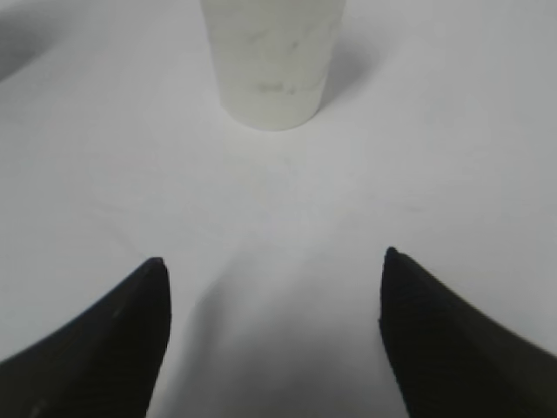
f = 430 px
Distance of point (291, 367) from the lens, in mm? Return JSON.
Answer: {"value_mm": 141}
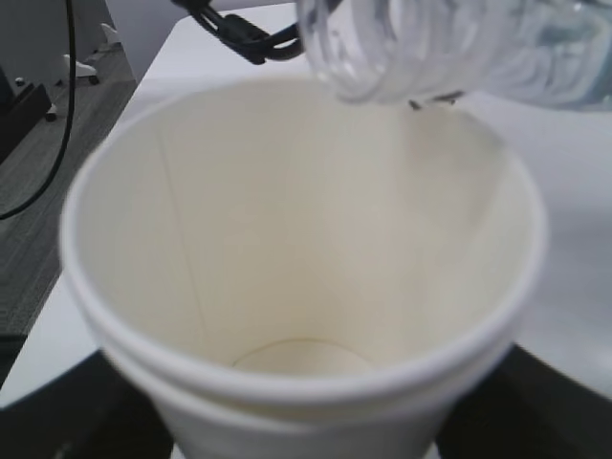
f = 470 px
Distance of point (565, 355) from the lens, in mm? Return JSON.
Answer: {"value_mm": 207}
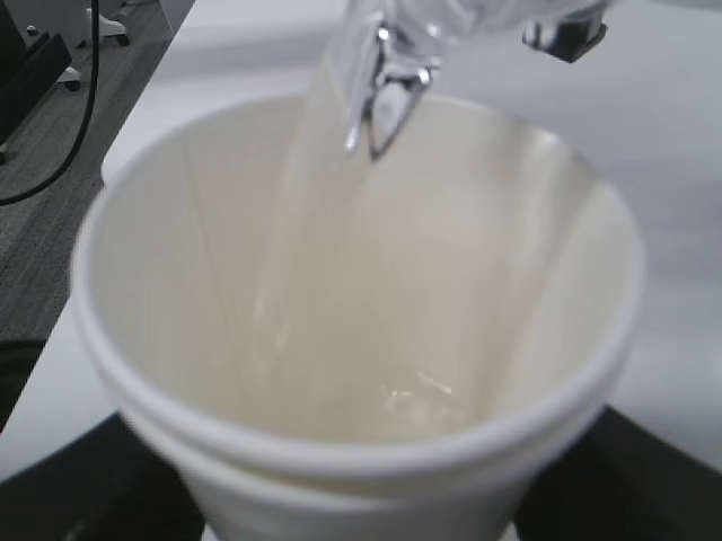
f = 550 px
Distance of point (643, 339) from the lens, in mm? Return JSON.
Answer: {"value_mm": 207}
